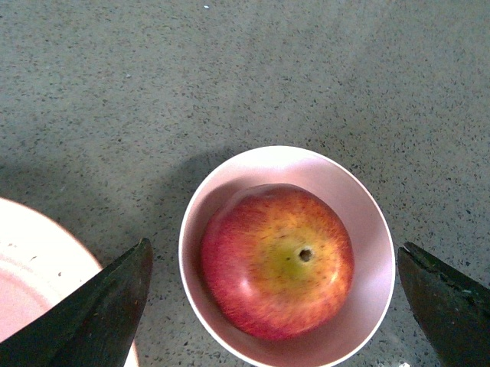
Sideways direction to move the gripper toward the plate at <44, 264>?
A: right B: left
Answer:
B: left
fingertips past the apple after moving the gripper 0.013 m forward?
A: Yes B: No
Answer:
B: No
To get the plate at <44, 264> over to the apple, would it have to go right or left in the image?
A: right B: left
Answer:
A: right
